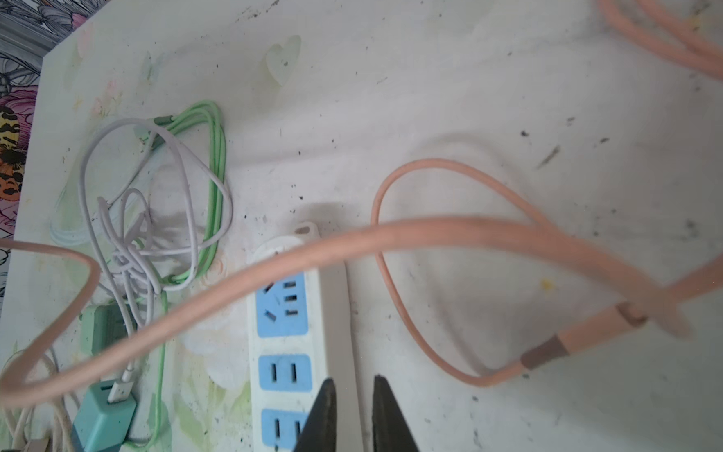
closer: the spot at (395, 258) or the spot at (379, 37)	the spot at (395, 258)
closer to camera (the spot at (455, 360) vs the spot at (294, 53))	the spot at (455, 360)
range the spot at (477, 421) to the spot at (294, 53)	23 cm
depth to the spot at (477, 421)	12 cm
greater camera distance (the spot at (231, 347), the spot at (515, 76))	the spot at (231, 347)
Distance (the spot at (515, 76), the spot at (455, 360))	13 cm
